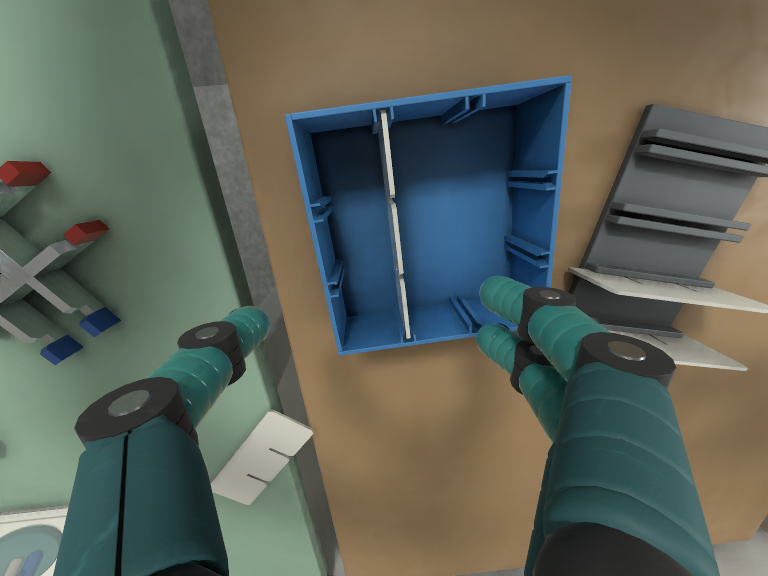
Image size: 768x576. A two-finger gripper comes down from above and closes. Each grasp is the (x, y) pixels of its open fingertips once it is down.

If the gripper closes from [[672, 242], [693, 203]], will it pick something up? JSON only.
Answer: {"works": true}

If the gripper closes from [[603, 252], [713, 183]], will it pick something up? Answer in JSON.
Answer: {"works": false, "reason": "blocked"}

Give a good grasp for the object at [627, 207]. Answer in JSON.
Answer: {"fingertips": [[659, 246], [685, 195]]}

